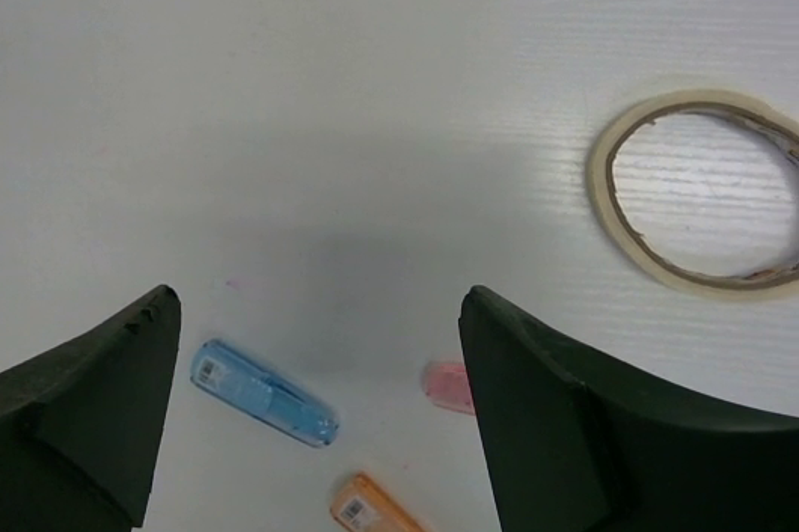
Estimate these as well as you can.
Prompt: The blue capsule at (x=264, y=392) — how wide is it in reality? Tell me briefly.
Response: From the image, the width of the blue capsule at (x=264, y=392) is estimated at 26 mm.

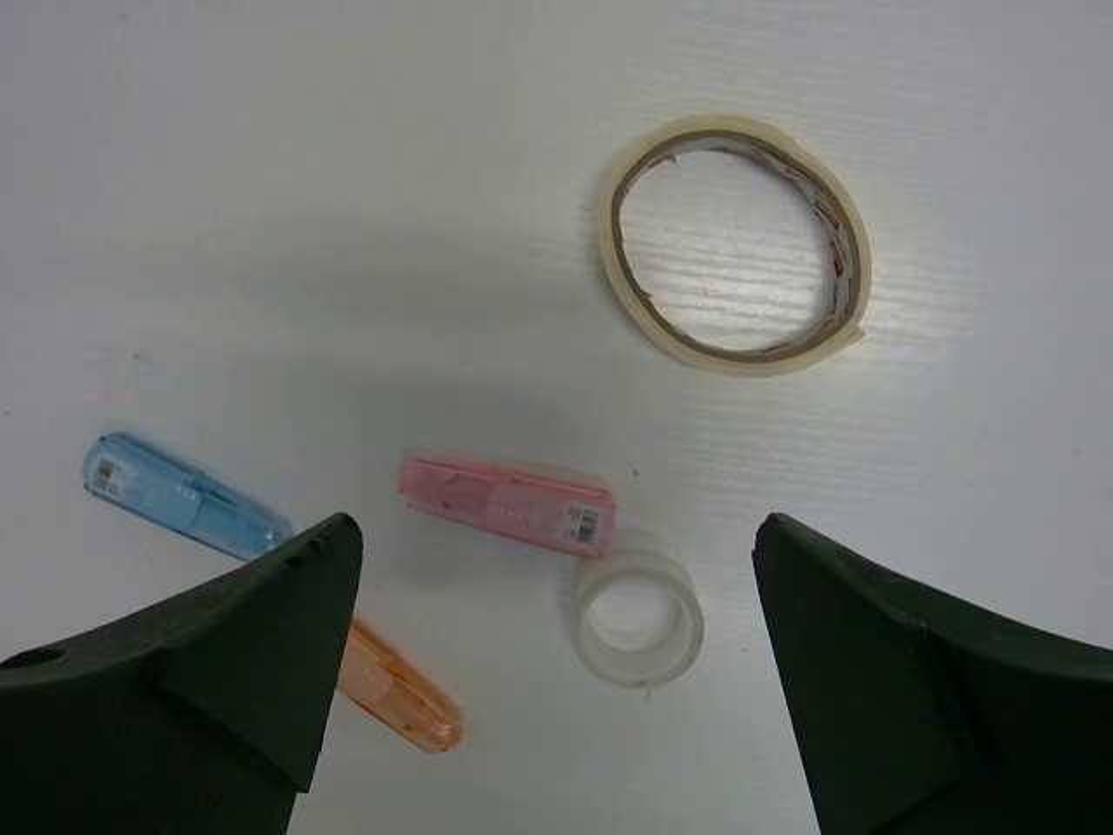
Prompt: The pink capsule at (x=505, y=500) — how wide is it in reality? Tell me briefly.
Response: From the image, the width of the pink capsule at (x=505, y=500) is estimated at 26 mm.

